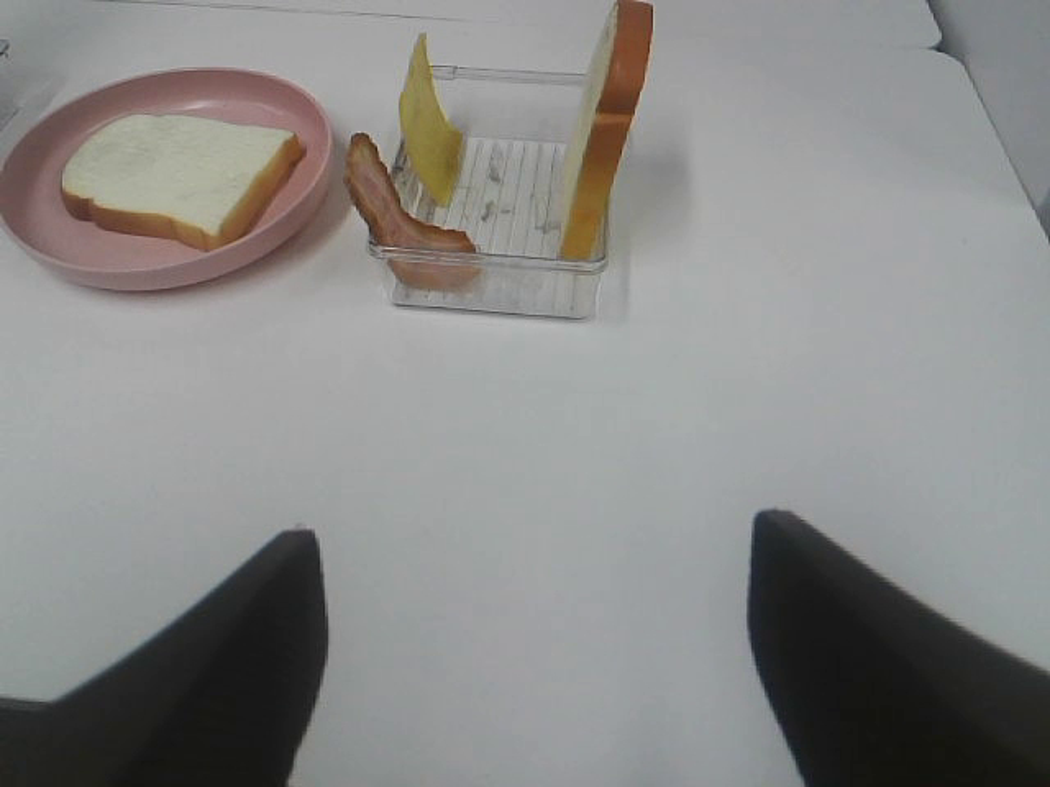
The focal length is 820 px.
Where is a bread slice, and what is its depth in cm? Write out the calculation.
Pixel: (187, 179)
Edges: (67, 164), (273, 194)
Span in pixels = √((273 − 67)² + (194 − 164)²) = 208 px
Actual span ≈ 12.7 cm
Distance from the camera = focal length × actual span / span in pixels = 820 × 12.7 / 208 = 50.1 cm
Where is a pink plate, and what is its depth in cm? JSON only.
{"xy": [89, 254], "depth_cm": 49.3}
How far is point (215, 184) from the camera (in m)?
0.508
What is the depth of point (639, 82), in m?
0.410
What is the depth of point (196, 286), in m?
0.488
